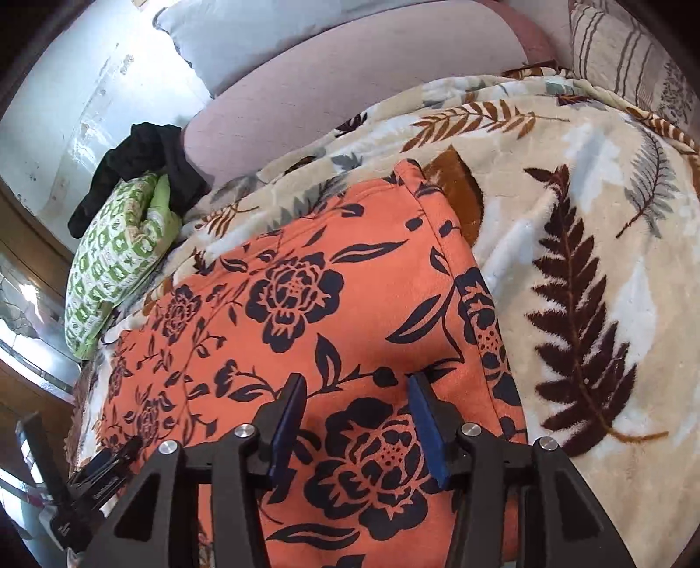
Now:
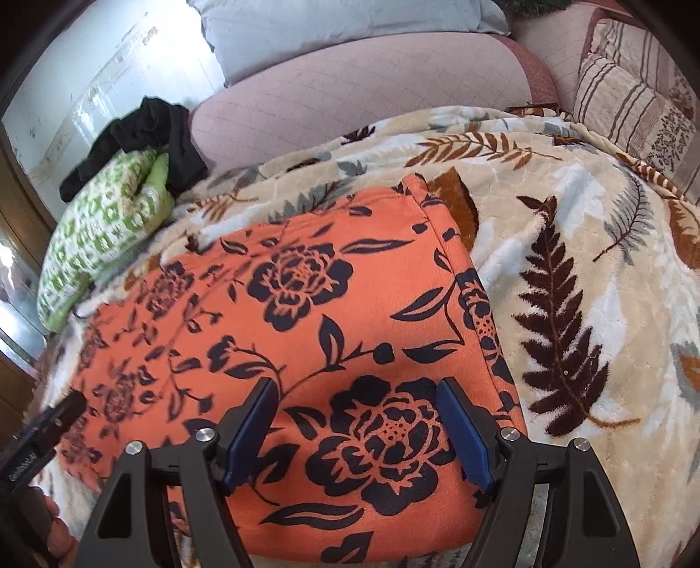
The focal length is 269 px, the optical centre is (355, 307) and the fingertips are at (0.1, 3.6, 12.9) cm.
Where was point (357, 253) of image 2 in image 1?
[348, 262]
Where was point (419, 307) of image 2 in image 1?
[416, 320]
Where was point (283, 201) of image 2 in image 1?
[279, 208]
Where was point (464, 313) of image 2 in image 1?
[464, 325]
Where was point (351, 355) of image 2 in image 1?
[348, 376]
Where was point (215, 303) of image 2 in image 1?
[218, 326]
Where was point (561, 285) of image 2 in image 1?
[581, 271]
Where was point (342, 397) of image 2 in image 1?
[338, 418]
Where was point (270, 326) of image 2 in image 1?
[268, 348]
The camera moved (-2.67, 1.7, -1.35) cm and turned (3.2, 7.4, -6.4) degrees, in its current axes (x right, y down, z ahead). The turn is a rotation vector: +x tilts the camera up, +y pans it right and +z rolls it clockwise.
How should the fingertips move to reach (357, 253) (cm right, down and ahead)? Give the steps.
Same point in image 1: (348, 262)
Lens distortion: small
With the camera's turn undone = (348, 262) rotated by (-3.2, -7.4, 6.4) degrees = (317, 274)
Parallax in x = 317 - 357 = -40 px
Pixels from centre = 317 - 355 = -38 px
Depth = (focal length * move right - pixels from centre * move ahead) / parallax = (269 * (-2.67) - (-38) * (-1.35)) / (-40) = (-718.23 - 51.3) / (-40) = -769.53 / (-40) = 19.2 cm
Right of the camera = (x - centre x) * depth / focal length = (357 - 355) * 19.2 / 269 = 0.1 cm
Down from the camera = (y - centre y) * depth / focal length = (253 - 307) * 19.2 / 269 = -3.9 cm
From the fingertips = (right, down, depth) - fingertips = (0.1, -3.9, 19.2) - (0.1, 3.6, 12.9) = (0.0, -7.5, 6.3) cm
Between the fingers? no
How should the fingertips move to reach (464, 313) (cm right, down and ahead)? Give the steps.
Same point in image 1: (464, 325)
Lens distortion: small
With the camera's turn undone = (464, 325) rotated by (-3.2, -7.4, 6.4) degrees = (423, 349)
Parallax in x = 423 - 464 = -41 px
Pixels from centre = 423 - 355 = 68 px
Depth = (focal length * move right - pixels from centre * move ahead) / parallax = (269 * (-2.67) - 68 * (-1.35)) / (-41) = (-718.23 - (-91.8)) / (-41) = -626.43 / (-41) = 15.3 cm
Right of the camera: about 6.6 cm
Down from the camera: about 0.4 cm
From the fingertips = (right, down, depth) - fingertips = (6.6, 0.4, 15.3) - (0.1, 3.6, 12.9) = (6.5, -3.2, 2.4) cm
Between the fingers? no
